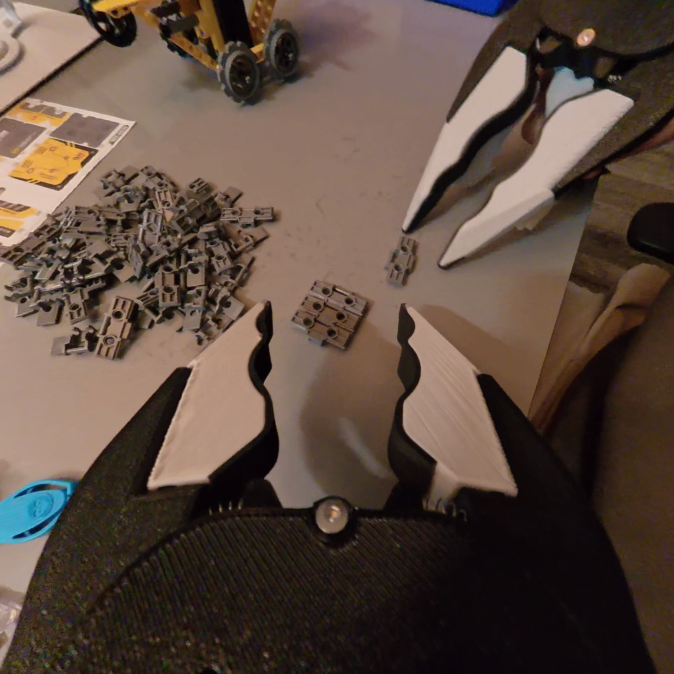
Find the depth of the spot at pixel 613,315. In centimetres, please.
Around 27.3 centimetres.

Tell me the distance between the camera and the spot at pixel 560,79. In centimetres, please.
Around 15.2 centimetres.

Which one is more in the foreground, the spot at pixel 522,295 or the spot at pixel 656,236?
The spot at pixel 522,295.

farther from camera: the spot at pixel 462,407 than the spot at pixel 140,75?
No.

